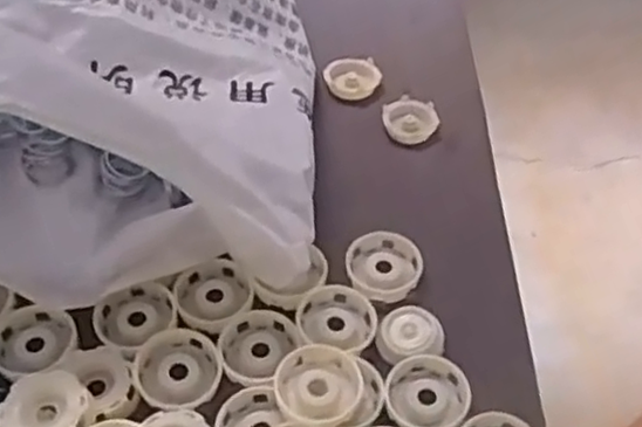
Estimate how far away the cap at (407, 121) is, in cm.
82.5
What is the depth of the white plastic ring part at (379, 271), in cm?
70.8
